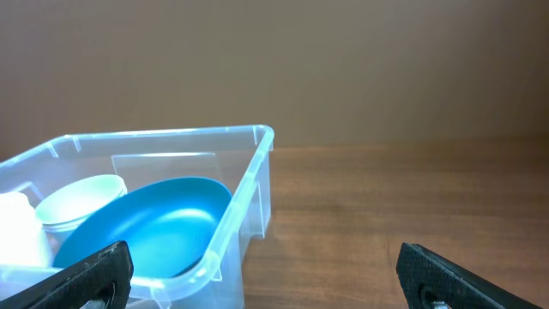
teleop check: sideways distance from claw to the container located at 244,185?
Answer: left: 2.5 cm
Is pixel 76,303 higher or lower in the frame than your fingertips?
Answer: lower
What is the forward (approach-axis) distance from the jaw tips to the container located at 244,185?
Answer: 13.8 cm
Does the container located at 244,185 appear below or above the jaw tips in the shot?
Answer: above
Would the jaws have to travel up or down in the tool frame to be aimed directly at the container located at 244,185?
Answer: down
